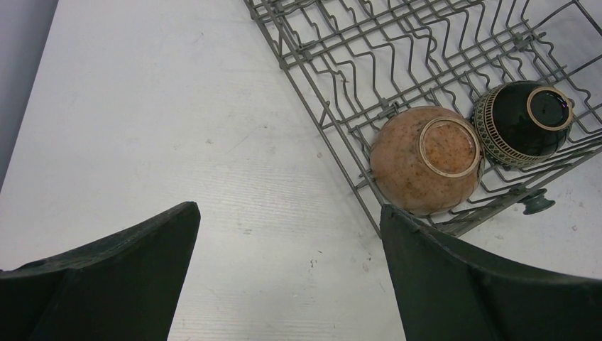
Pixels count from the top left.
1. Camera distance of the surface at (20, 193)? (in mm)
Approx. 353 mm
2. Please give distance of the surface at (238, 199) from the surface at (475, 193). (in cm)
Approx. 29.7 cm
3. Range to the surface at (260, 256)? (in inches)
Approx. 14.0 in
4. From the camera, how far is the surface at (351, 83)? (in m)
Approx. 0.410 m
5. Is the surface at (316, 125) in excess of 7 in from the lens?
Yes
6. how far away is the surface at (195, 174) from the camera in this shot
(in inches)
Approx. 14.6 in
